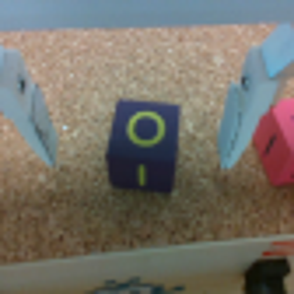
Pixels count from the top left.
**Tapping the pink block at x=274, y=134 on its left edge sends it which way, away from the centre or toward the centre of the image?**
away from the centre

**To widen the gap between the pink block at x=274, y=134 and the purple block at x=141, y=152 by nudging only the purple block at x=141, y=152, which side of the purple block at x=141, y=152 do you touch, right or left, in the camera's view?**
right

